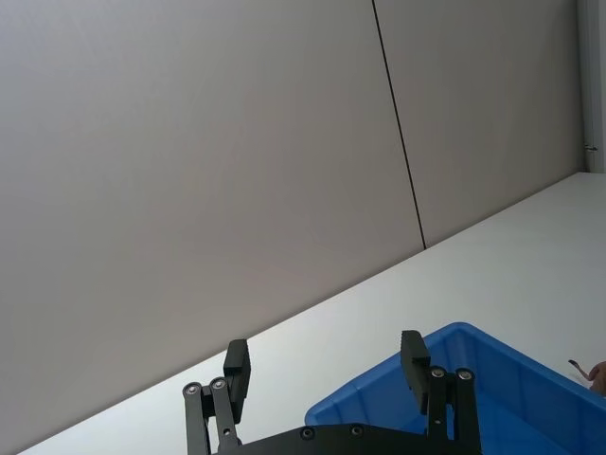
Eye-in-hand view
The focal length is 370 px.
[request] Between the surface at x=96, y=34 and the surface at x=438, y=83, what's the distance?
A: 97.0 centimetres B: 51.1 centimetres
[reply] B
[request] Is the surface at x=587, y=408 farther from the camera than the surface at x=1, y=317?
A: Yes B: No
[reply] B
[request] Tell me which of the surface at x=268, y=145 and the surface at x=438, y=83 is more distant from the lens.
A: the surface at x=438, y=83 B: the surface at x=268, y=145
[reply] A
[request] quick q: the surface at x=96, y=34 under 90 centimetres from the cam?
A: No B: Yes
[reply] B
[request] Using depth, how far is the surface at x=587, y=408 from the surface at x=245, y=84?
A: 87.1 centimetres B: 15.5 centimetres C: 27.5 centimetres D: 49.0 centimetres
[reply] D
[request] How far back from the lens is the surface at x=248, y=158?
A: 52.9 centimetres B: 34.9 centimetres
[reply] A
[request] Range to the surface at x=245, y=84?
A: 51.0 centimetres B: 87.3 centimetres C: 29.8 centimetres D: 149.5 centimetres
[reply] A
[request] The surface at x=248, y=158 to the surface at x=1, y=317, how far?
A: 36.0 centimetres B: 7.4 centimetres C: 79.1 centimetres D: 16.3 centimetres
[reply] A
